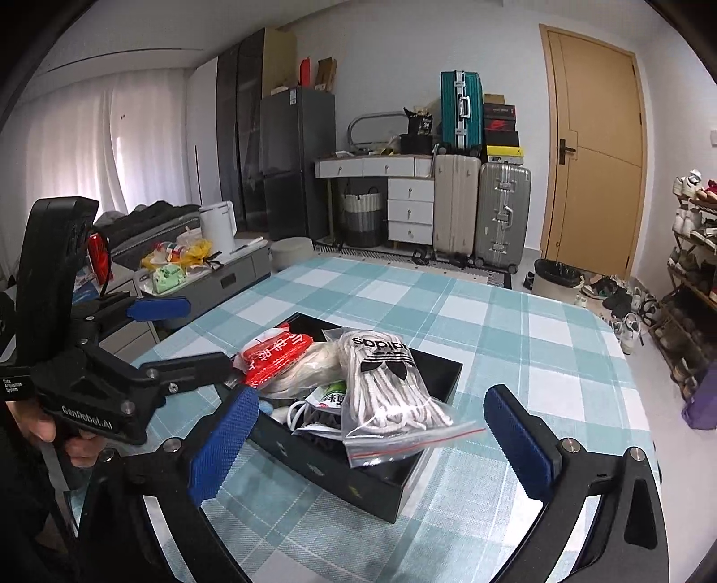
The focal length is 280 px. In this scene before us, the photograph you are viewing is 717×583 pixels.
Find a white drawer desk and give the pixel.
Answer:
[395, 189]

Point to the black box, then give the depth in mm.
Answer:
(359, 485), 142 mm

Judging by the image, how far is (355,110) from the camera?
1.992 meters

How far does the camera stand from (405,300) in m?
0.463

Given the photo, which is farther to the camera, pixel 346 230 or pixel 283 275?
pixel 346 230

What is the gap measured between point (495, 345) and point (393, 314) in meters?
0.162

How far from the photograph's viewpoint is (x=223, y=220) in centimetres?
97.5

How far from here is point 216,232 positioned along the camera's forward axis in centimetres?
96.7

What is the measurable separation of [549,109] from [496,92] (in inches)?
17.53

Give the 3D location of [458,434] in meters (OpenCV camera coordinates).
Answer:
(0.046, 0.066, 0.131)

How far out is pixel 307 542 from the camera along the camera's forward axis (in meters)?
0.141

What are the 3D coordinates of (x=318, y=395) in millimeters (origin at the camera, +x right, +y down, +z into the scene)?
(-36, 58, 180)

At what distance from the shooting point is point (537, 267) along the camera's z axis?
3.499ft

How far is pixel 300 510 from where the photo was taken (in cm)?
16.5

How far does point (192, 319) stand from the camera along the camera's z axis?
0.840 meters

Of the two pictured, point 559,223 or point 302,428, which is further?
point 559,223

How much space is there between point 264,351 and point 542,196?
2.316 m

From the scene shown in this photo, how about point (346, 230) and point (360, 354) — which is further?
point (346, 230)

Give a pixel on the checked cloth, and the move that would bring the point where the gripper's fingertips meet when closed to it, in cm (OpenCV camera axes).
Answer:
(538,341), offset (24.2, 0.8, 21.9)

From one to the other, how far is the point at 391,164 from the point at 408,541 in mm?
1999

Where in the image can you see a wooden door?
(596, 153)
